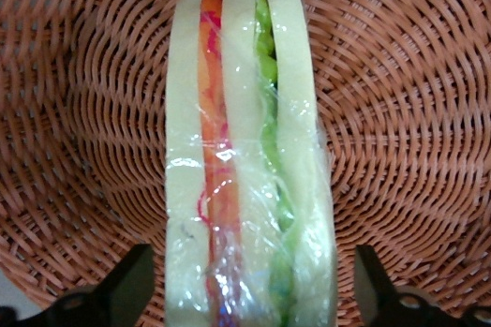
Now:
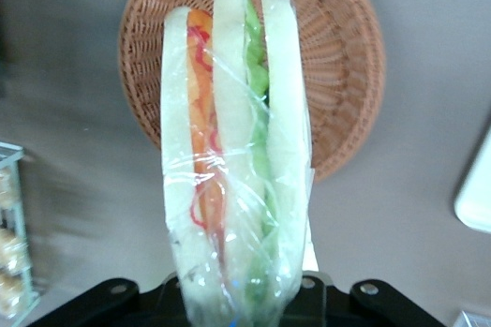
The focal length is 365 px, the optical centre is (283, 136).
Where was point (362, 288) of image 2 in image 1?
on the gripper
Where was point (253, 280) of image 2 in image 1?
moved
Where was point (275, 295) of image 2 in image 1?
moved
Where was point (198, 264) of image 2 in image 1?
moved
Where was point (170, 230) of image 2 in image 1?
moved
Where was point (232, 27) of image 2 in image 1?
moved
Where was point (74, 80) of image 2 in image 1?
out of view
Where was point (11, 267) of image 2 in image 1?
out of view
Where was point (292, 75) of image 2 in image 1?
moved
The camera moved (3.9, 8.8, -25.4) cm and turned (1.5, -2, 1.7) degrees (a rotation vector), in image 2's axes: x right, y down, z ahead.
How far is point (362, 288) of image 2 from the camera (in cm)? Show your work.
Same point in image 1: it moves with the camera, so can't triangulate
Estimated depth ≈ 11.2 cm
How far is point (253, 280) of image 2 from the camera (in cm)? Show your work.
Same point in image 1: it moved, so can't triangulate
Estimated depth ≈ 9.9 cm
